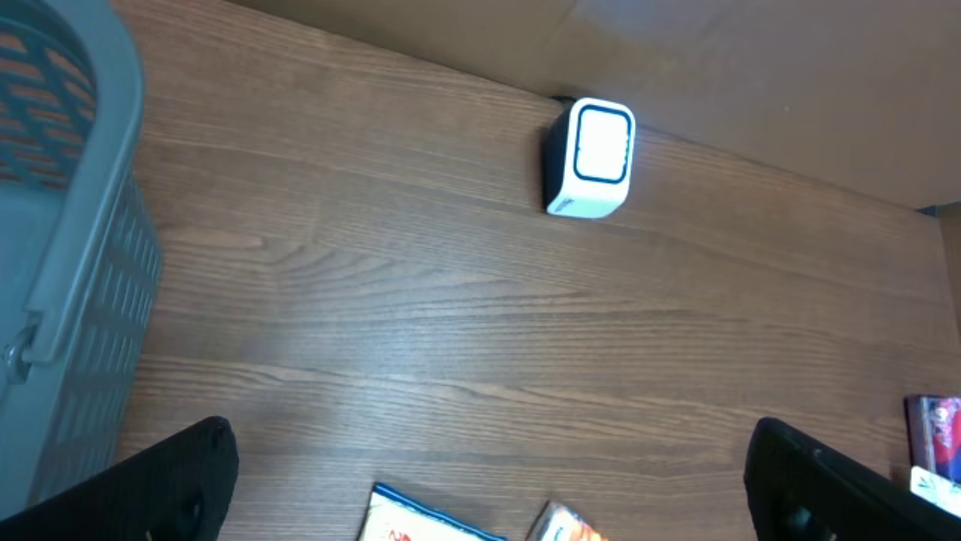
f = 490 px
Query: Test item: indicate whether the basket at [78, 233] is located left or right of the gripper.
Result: For the basket at [78, 233], it's left.
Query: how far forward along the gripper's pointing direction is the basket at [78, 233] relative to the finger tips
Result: The basket at [78, 233]: 11.6 centimeters.
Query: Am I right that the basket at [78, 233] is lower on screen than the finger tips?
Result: No.
